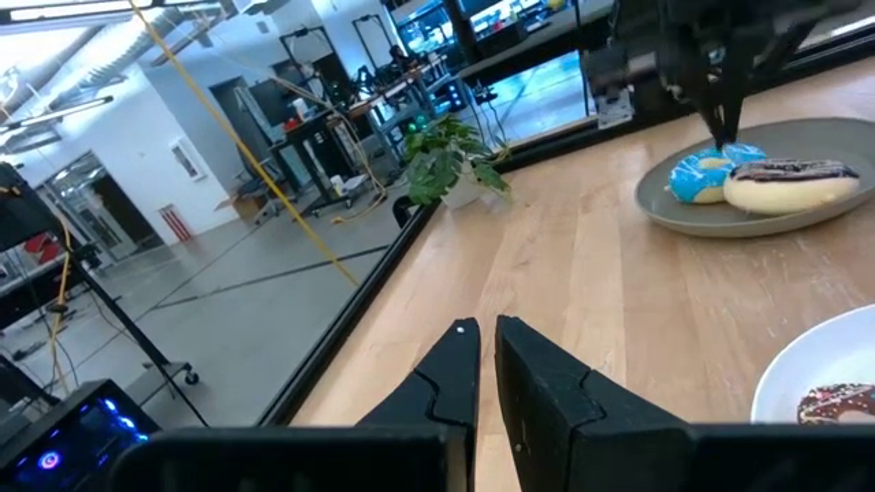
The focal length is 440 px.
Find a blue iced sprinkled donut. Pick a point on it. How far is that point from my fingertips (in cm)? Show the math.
Where the fingertips would meet: pixel (482, 327), depth ≈ 11.0 cm
Blue iced sprinkled donut: pixel (700, 172), depth ≈ 40.5 cm
Ahead = object depth - fingertip depth = 40.5 - 11.0 = 29.5 cm
Right of the fingertips ≈ 22.9 cm
Down from the fingertips ≈ -9.0 cm
Straight-line distance = √(ahead² + right² + down²) = √(29.5² + 22.9² + (-9.0)²) = 38.4 cm
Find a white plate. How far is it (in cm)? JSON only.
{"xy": [827, 357], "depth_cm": 23.1}
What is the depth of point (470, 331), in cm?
9.5
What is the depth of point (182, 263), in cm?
471.4
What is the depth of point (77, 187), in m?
4.821
